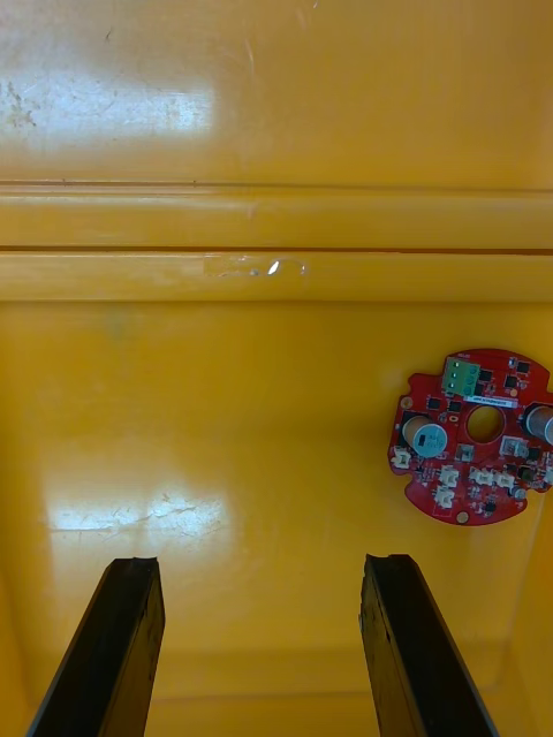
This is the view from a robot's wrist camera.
From where the picture was taken, point column 452, row 97 is about 18.3 cm away.
Between point column 241, row 615 and point column 287, row 113, the nearer to the camera turns out to be point column 287, row 113.
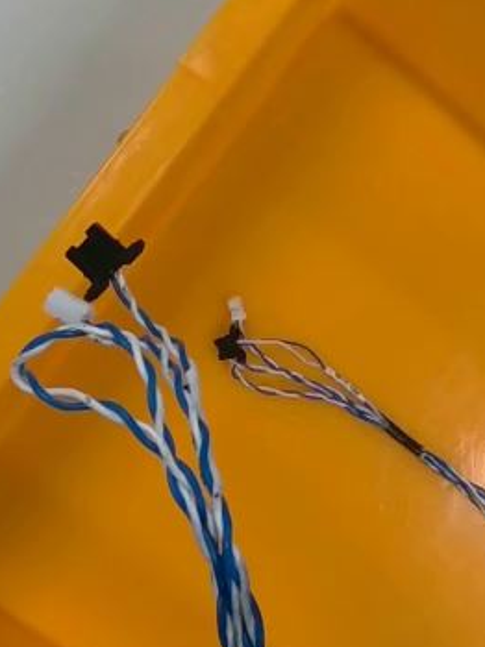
From where the picture was taken, point column 439, row 337 is about 29.4 cm away.
Between point column 215, row 26 and point column 424, row 481, the nearer to the camera turns out to be point column 215, row 26.
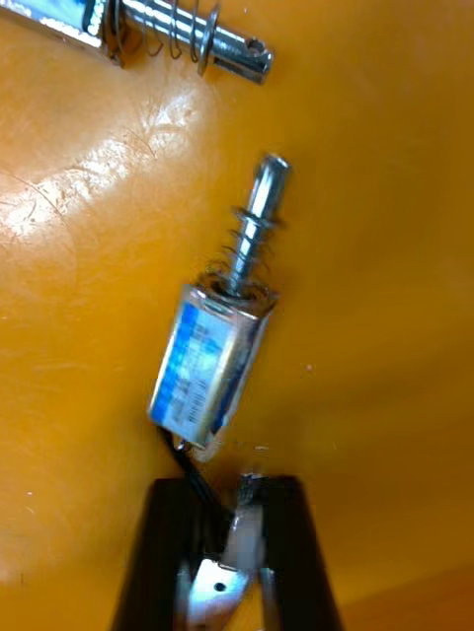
From where the picture was taken, point column 202, row 407 is about 8.1 cm away.
Between point column 83, row 460 and point column 369, row 105, the nearer to the camera turns out to be point column 369, row 105.
